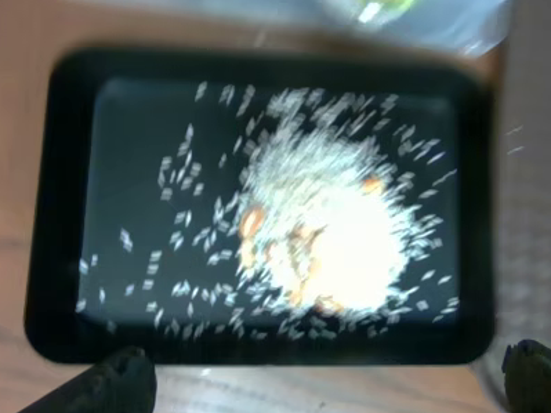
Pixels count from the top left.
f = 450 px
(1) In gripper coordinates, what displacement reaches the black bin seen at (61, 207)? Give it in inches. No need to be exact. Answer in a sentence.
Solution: The TCP reaches the black bin seen at (61, 207) after a tool-frame translation of 6in to the left, 2in down and 7in forward.
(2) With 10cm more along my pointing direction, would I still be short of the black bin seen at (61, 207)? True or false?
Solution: True
